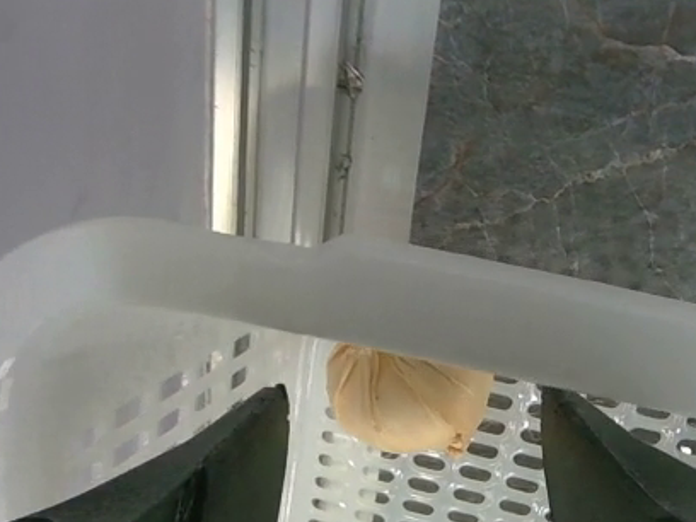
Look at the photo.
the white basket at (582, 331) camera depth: 91 millimetres.
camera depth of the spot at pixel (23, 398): 118 millimetres.
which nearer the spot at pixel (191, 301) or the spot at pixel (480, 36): The spot at pixel (191, 301).
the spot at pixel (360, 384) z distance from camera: 169 millimetres.
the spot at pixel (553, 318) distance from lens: 91 millimetres.
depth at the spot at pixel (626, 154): 177 millimetres.
